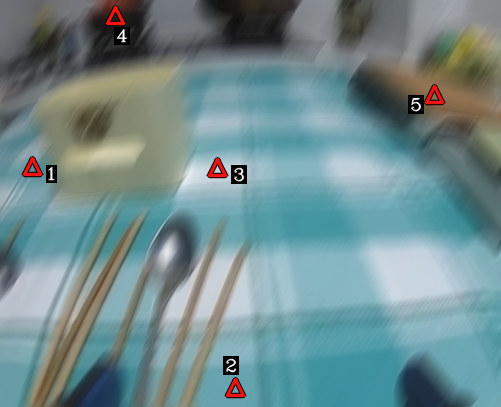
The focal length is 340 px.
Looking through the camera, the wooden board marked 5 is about 18 inches away.
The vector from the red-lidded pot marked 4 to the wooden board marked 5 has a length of 35 inches.
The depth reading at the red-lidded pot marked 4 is 33 inches.
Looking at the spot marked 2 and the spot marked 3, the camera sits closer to the spot marked 2.
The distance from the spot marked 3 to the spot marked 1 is 13 inches.
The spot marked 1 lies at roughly 18 inches from the camera.
